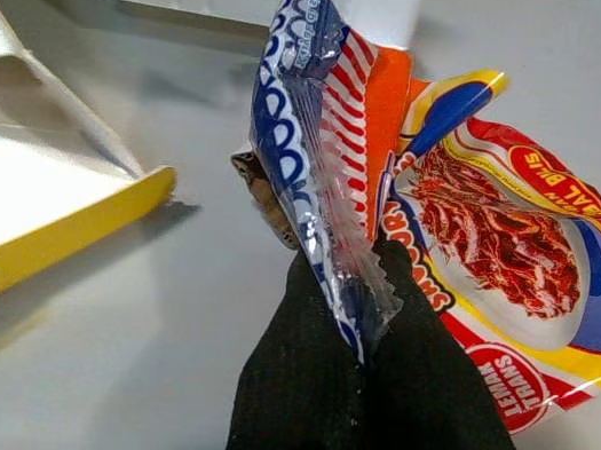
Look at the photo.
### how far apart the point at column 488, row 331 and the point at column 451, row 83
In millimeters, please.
70 millimeters

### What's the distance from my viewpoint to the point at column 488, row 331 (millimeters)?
110 millimeters

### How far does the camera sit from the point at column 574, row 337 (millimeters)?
109 millimeters

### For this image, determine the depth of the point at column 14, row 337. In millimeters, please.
103 millimeters

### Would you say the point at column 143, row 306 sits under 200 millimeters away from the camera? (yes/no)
yes

